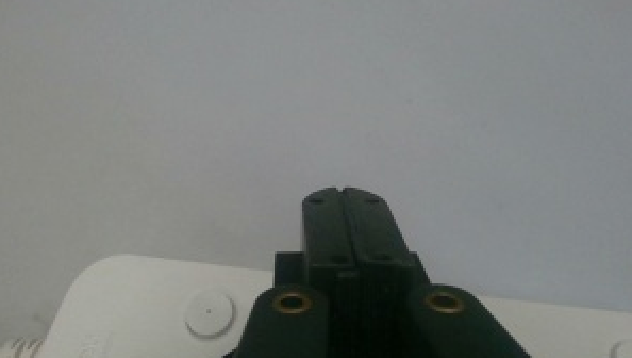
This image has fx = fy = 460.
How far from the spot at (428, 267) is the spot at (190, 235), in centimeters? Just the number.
9.6
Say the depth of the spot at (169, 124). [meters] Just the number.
0.220
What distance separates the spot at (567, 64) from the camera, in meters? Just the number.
0.264
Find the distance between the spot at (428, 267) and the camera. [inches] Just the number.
7.3
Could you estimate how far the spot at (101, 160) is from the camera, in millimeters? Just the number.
204
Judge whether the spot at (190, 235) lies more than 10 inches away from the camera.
No
